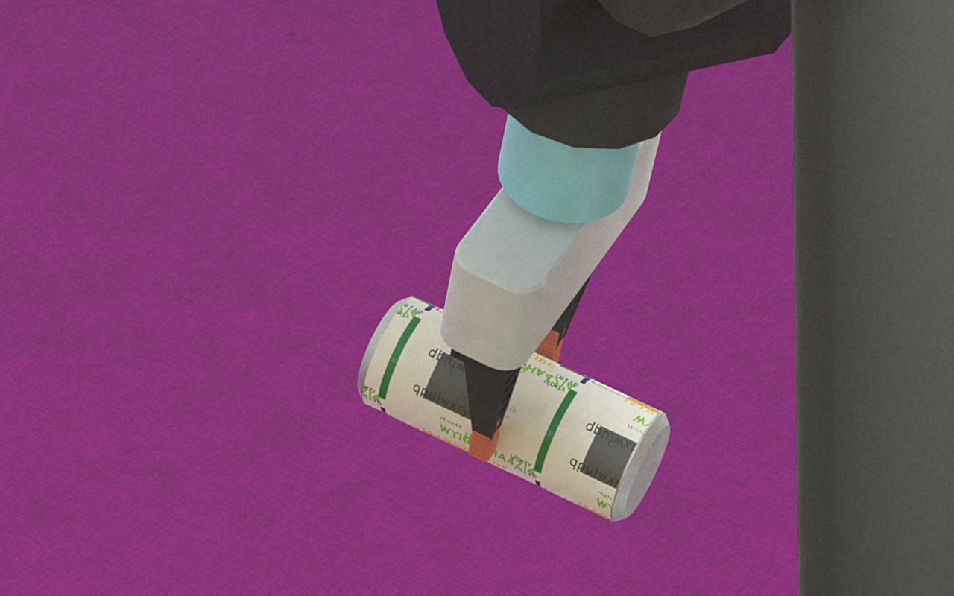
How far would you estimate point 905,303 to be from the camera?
4.189ft

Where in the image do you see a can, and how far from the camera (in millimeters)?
(540, 421), 1651 millimeters

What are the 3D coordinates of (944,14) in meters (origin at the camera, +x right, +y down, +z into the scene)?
(0.153, -0.093, 1.234)

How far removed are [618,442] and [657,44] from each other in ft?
0.804

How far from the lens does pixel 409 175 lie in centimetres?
402.4

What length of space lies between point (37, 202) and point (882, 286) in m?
2.757

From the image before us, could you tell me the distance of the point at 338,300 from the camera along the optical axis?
3805mm

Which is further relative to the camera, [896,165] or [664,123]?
[664,123]

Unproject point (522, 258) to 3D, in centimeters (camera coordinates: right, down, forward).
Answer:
(1.9, -1.6, 154.5)

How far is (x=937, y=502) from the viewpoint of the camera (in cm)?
130.7

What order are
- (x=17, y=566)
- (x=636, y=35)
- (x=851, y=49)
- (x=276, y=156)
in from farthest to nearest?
(x=276, y=156) > (x=17, y=566) > (x=636, y=35) > (x=851, y=49)

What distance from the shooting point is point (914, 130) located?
1250 millimetres

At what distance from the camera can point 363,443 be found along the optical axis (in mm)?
3585

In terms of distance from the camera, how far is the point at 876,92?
124.7cm

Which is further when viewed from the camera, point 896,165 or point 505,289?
point 505,289

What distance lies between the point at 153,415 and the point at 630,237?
22.98 inches

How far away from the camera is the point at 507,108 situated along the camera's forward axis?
4.982ft

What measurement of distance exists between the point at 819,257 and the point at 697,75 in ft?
9.670
